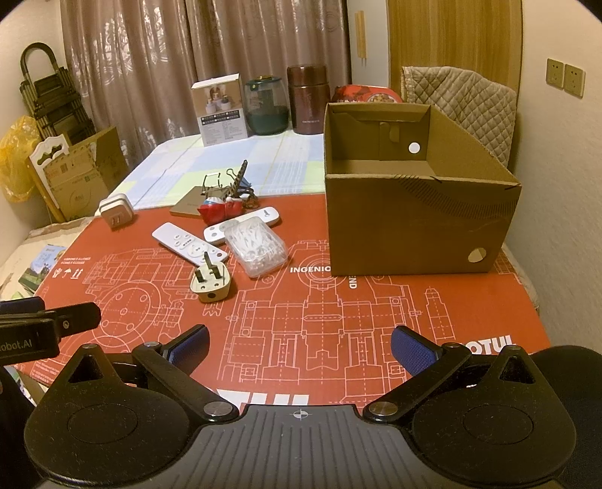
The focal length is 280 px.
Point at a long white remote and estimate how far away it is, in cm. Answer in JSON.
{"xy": [188, 245], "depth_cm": 38.2}
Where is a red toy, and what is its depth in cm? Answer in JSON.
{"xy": [218, 213], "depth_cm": 41.6}
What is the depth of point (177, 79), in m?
1.331
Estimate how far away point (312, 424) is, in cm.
5.3
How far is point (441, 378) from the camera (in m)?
0.068
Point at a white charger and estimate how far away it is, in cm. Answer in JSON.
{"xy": [115, 213], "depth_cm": 45.2}
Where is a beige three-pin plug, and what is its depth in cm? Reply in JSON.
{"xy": [209, 282], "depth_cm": 31.6}
